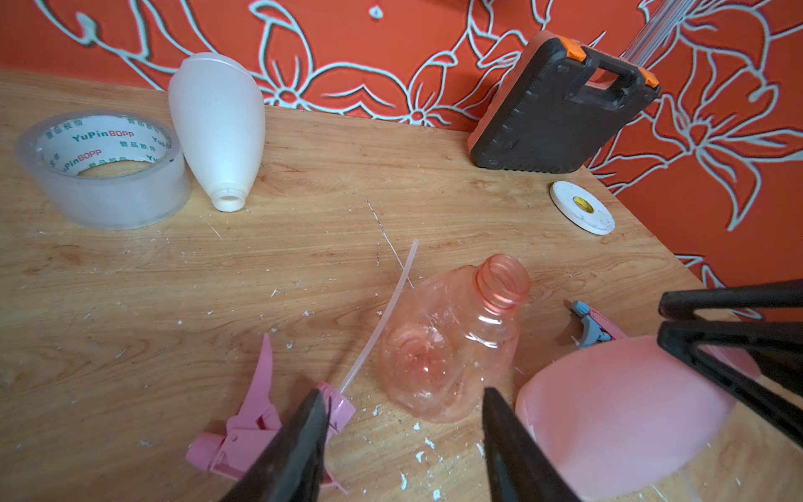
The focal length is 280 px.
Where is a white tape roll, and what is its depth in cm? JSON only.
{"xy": [73, 142], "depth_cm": 23.1}
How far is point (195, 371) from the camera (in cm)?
18.6
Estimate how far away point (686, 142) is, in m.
0.57
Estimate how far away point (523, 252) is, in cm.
37.4
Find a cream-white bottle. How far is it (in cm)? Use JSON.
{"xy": [213, 95], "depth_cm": 24.2}
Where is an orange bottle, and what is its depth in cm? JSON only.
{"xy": [469, 339], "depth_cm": 16.2}
